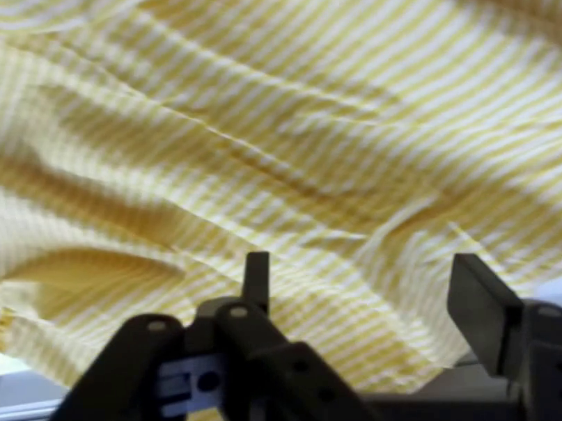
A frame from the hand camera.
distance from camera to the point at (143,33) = 24.9 cm.
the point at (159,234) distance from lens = 31.2 cm.
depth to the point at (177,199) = 29.7 cm.
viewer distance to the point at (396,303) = 29.7 cm.
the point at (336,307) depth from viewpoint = 32.4 cm.
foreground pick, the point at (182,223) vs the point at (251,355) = The point at (251,355).
